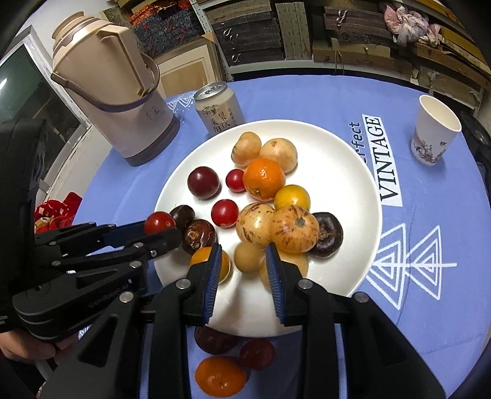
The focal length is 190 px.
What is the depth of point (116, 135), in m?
0.294
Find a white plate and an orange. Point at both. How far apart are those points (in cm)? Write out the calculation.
White plate: pixel (340, 184), depth ≈ 19.4 cm
Orange: pixel (263, 179), depth ≈ 18.6 cm
Gap across the image ≈ 9.0 cm
Depth gap = 19.4 - 18.6 = 0.8 cm
Straight-line distance = √(gap across the image² + depth gap²) = √(9.0² + 0.8²) = 9.0 cm
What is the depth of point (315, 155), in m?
0.222
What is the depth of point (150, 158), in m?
0.356
